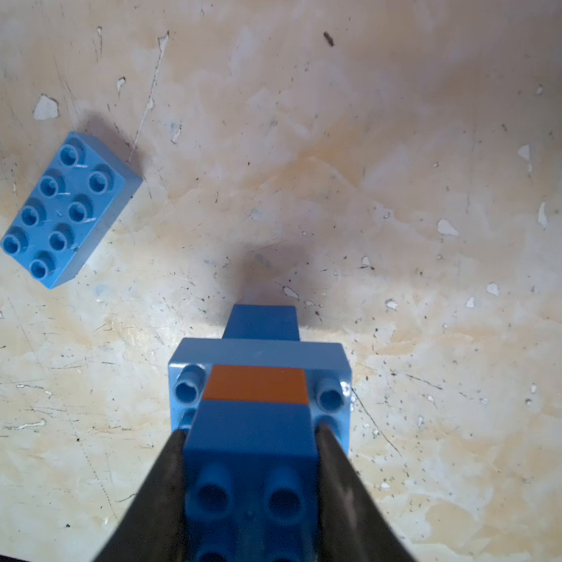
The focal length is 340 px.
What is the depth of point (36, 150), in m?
0.170
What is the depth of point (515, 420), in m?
0.171
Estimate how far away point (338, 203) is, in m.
0.161
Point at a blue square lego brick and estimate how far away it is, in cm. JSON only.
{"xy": [85, 187], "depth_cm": 15.1}
